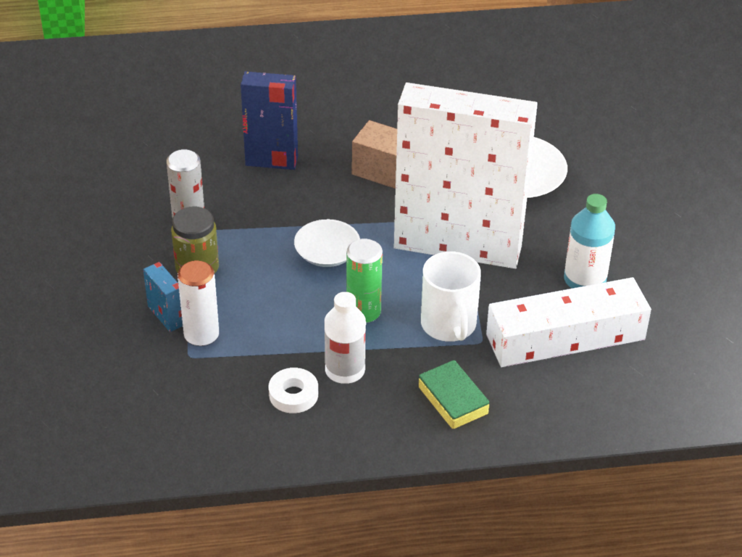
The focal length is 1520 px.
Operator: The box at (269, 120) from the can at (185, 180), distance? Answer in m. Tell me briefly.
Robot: approx 0.21 m
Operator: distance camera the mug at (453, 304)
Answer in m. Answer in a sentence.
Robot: It's about 2.26 m away.
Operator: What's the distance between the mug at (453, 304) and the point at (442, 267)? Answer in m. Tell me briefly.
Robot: About 0.08 m apart.
